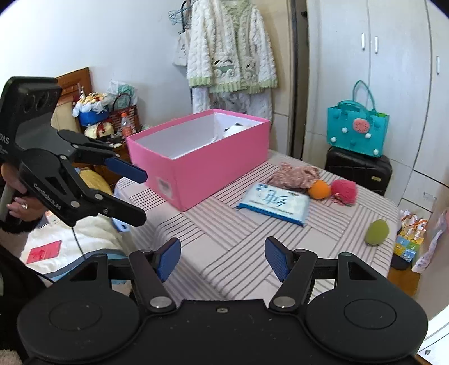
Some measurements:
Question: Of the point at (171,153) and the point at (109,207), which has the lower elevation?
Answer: point at (171,153)

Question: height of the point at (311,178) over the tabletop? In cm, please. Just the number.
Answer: 4.1

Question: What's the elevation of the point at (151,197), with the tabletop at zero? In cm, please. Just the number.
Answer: 0.0

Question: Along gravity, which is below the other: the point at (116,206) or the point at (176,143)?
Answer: point at (176,143)

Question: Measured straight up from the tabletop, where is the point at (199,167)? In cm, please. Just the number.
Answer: 7.6

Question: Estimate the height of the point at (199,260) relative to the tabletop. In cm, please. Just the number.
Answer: 0.0

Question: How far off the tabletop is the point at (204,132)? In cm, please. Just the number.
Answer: 4.8

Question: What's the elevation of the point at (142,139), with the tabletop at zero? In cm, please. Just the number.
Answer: 9.3

